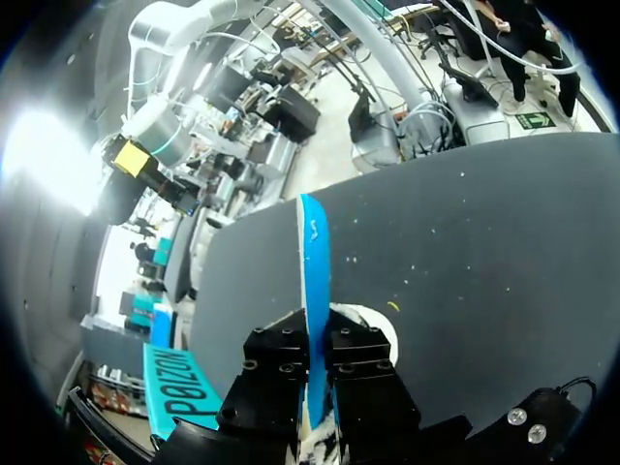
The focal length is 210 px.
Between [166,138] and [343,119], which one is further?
[343,119]

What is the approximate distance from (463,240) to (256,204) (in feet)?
7.006

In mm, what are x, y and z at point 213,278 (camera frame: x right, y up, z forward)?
(-270, -106, 486)

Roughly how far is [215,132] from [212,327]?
1958 millimetres

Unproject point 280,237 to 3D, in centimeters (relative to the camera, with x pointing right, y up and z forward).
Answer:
(-5.6, 0.1, 32.3)

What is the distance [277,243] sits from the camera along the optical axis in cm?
32.2

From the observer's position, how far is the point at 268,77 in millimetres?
2926

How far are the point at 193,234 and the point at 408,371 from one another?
4.105ft

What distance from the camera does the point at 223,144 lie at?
1.779m

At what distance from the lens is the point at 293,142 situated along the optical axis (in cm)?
198.7

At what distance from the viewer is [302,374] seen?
6.6 centimetres

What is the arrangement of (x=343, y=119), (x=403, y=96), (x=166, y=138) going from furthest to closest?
(x=343, y=119), (x=403, y=96), (x=166, y=138)

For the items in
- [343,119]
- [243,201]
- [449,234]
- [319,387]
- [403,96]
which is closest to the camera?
[319,387]

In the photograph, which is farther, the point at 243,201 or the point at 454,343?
the point at 243,201

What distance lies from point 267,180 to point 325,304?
6.919 feet

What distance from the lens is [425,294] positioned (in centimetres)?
14.6

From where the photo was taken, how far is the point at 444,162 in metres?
0.169

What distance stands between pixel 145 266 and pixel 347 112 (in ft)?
15.238

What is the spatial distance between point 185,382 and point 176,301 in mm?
848

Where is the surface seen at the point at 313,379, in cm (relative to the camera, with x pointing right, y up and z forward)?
(-0.1, -7.2, 8.7)

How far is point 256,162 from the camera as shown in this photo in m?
1.757

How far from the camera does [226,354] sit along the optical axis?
0.324m

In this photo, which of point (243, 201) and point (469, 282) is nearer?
point (469, 282)
